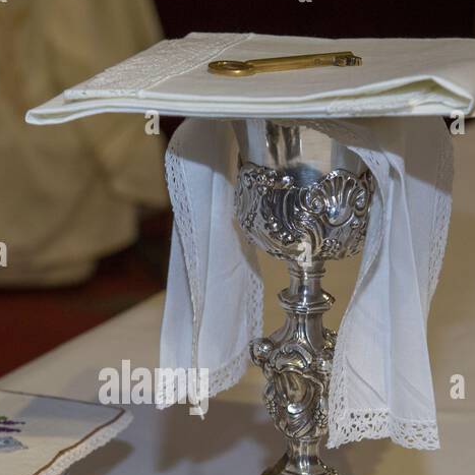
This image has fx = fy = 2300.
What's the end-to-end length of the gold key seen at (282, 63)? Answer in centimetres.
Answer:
7.1 cm
